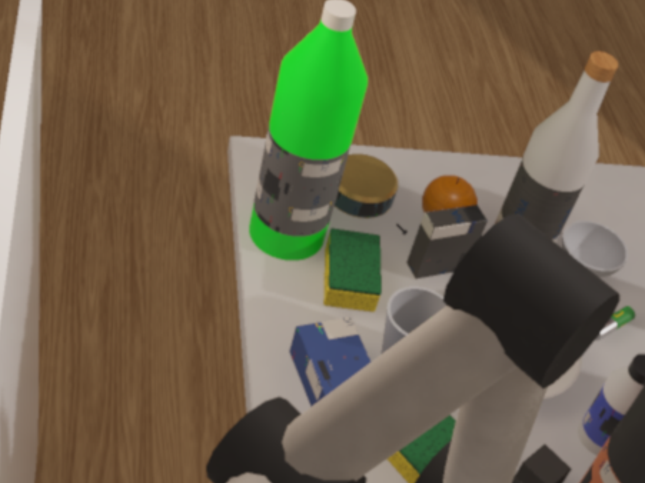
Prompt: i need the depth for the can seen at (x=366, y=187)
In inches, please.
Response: 48.7 inches

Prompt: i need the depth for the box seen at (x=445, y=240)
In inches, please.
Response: 45.7 inches

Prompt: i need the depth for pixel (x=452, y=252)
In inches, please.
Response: 46.5 inches

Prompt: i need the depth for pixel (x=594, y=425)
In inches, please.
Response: 41.4 inches

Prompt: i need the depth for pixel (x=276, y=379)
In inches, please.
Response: 41.9 inches

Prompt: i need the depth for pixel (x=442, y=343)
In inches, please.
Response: 22.2 inches

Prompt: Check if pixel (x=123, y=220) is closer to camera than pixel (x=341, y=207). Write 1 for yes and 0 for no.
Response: 0

